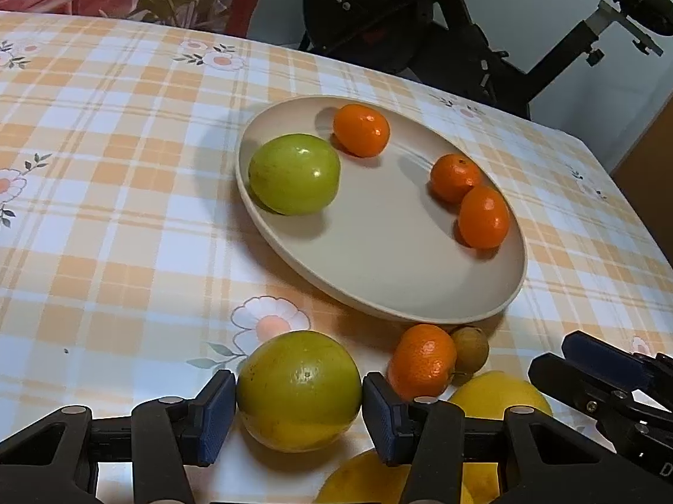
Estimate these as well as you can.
the green fruit located at x=293, y=170 aperture needed: 1.9 in.
deeper object, the green fruit located at x=293, y=170 vs the orange located at x=363, y=131: The orange.
the orange located at x=363, y=131 physical width: 1.6 in.
the green fruit located at x=293, y=170–the beige plate located at x=382, y=251 distance: 2.9 in.
distance from camera to the beige plate located at x=382, y=251: 10.1 in.
